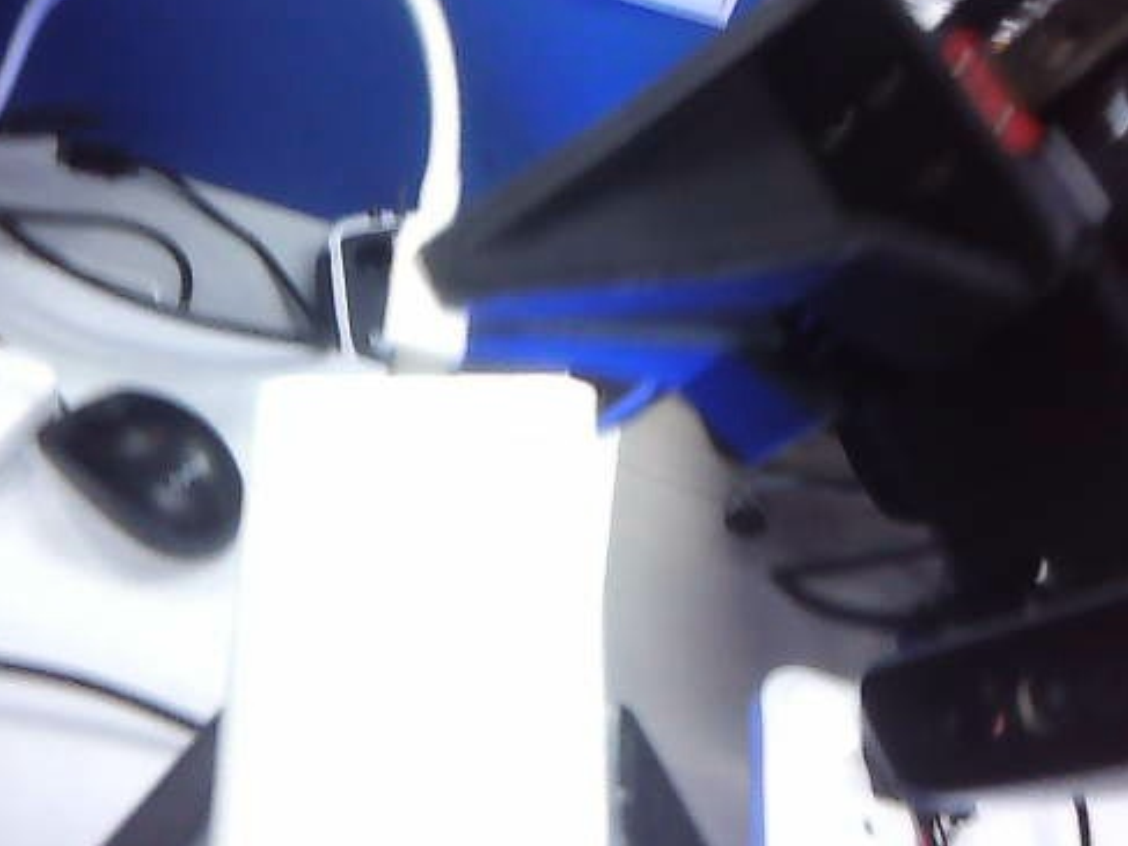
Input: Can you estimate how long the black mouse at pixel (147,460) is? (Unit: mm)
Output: 95 mm
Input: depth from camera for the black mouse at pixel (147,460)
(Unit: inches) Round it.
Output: 19 in
